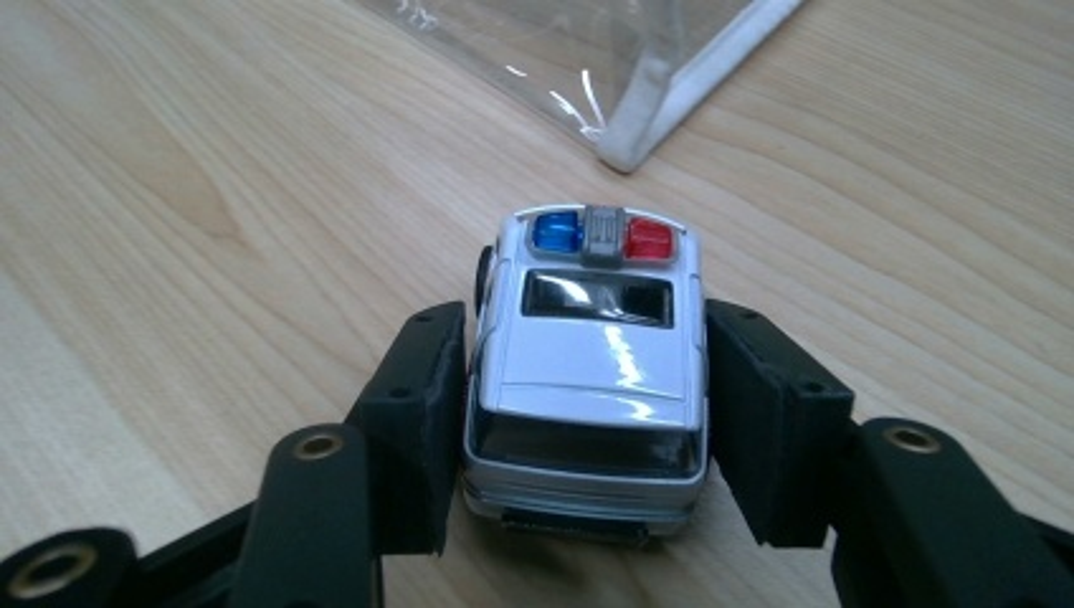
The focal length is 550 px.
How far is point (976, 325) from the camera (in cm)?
12.6
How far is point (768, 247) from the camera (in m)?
0.135
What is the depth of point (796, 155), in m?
0.152
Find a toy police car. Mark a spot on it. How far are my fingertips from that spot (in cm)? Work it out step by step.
Where the fingertips would meet: pixel (579, 336), depth ≈ 11.2 cm
Toy police car: pixel (586, 411), depth ≈ 7.3 cm
Ahead = object depth − fingertip depth = 7.3 − 11.2 = -3.9 cm
Right of the fingertips ≈ -0.2 cm
Down from the fingertips ≈ 0.8 cm
Distance = √(ahead² + right² + down²) = √((-3.9)² + (-0.2)² + 0.8²) = 4.0 cm
